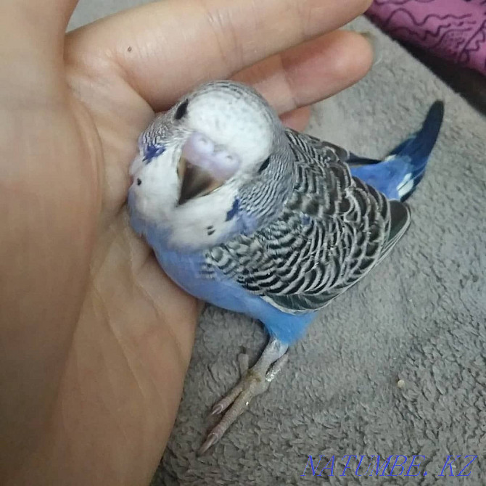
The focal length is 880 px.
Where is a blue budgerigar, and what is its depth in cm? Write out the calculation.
Position in the image: (265, 215)
Opposite edges: (131, 171), (386, 252)
Apparent size = sqrt((386 - 131)^2 + (252 - 171)^2) = 268 px
Real size ≈ 7.0 cm
Distance from the camera = focal length * real size / apparent size = 880 * 7.0 / 268 = 23.0 cm
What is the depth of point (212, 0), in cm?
23.6
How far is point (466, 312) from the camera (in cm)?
27.7
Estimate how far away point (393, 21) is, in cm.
32.2
